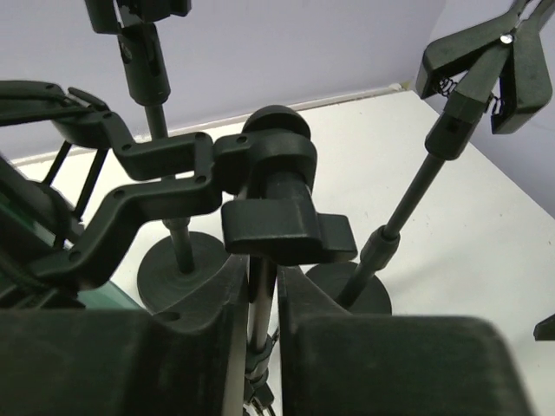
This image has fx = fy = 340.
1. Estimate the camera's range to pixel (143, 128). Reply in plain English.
From the lens, pixel (143, 128) is about 53.0 centimetres away.
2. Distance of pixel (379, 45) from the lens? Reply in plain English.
Looking through the camera, pixel (379, 45) is about 61.4 centimetres away.
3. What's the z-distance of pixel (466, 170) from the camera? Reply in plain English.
From the viewpoint of this photo, pixel (466, 170) is 55.6 centimetres away.
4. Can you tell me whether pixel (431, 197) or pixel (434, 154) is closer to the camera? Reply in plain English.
Between pixel (431, 197) and pixel (434, 154), the one more in the foreground is pixel (434, 154).
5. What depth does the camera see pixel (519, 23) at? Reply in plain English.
Relative to the camera, pixel (519, 23) sits at a depth of 13.7 centimetres.
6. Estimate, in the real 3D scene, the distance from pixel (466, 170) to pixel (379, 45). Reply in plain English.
Measured in 3D, the distance from pixel (466, 170) to pixel (379, 45) is 27.3 centimetres.
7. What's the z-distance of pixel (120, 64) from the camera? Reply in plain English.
From the viewpoint of this photo, pixel (120, 64) is 44.4 centimetres away.
